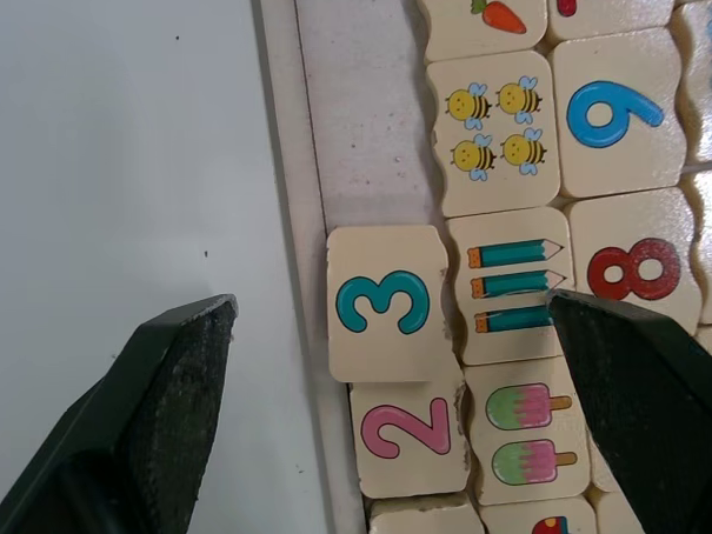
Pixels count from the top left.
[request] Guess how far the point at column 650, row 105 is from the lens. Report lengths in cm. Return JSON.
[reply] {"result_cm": 10.4}
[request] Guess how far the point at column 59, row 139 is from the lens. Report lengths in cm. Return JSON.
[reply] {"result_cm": 11.5}
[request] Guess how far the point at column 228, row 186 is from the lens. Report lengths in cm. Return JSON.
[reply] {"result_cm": 11.4}
